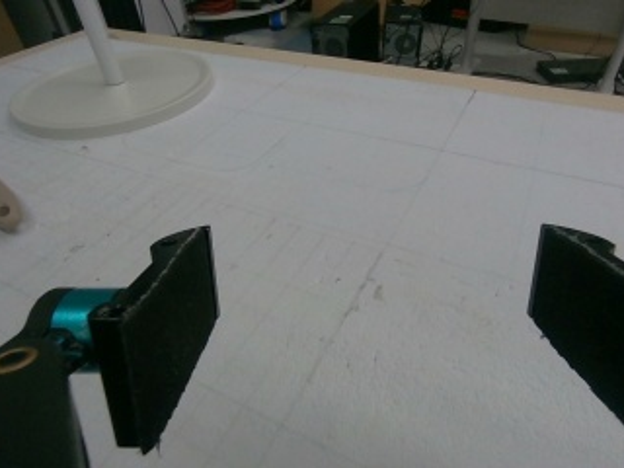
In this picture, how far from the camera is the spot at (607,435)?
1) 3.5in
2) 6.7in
2) 6.7in
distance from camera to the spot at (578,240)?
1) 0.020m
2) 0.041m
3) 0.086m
3) 0.086m
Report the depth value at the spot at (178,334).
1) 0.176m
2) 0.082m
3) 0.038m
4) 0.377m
2) 0.082m
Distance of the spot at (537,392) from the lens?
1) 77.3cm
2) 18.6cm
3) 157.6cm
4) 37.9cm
2) 18.6cm
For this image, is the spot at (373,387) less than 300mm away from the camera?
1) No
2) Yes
2) Yes
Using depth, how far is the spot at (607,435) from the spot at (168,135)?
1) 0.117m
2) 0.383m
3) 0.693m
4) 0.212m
2) 0.383m
